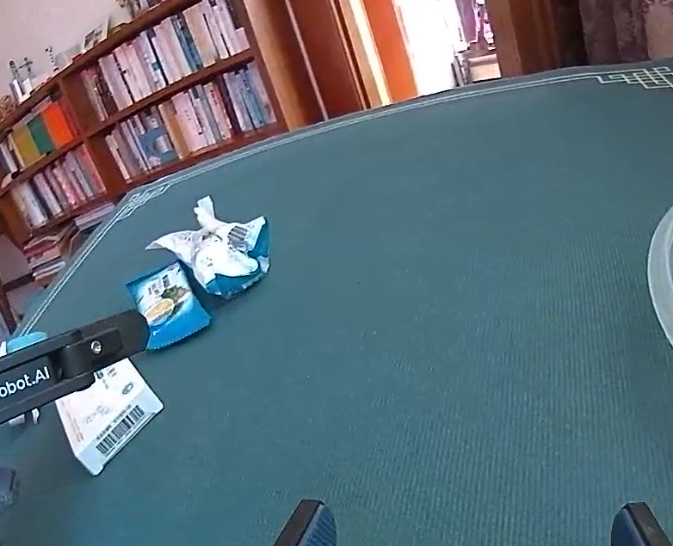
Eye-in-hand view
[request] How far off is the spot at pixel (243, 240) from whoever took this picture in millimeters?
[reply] around 355 mm
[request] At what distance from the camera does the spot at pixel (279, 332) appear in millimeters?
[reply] around 315 mm
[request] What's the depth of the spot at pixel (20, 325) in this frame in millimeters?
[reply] around 562 mm
